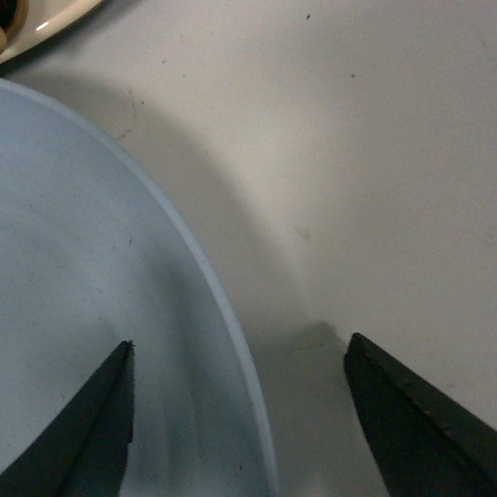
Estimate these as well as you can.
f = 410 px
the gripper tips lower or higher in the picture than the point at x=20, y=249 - lower
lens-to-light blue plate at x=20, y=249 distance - 127 millimetres
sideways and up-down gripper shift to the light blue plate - left: 60 millimetres and up: 7 millimetres
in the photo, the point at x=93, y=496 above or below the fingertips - below
